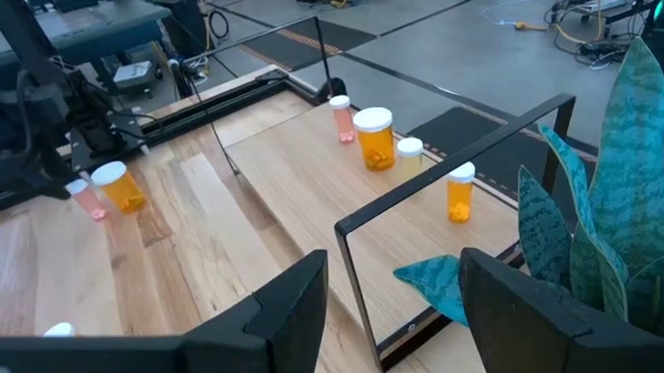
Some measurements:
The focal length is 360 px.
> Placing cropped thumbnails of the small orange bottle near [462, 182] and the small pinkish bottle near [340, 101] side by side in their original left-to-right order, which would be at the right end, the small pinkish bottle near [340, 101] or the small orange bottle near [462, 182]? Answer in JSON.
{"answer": "the small orange bottle"}
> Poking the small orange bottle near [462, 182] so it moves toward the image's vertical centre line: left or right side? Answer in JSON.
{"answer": "right"}
